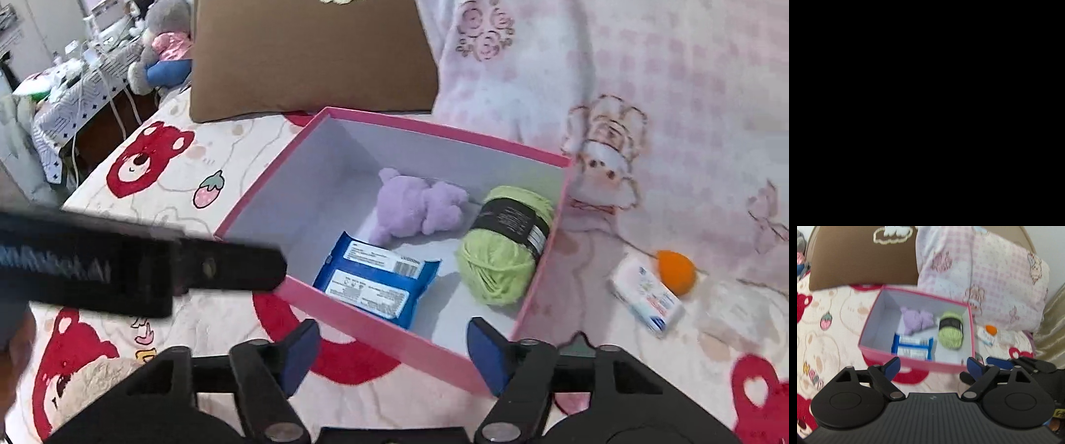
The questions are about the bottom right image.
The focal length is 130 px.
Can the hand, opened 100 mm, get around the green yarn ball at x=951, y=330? yes
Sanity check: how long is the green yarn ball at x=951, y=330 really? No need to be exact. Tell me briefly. 120 mm.
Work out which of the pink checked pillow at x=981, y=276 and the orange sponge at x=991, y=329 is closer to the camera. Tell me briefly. Should be the pink checked pillow.
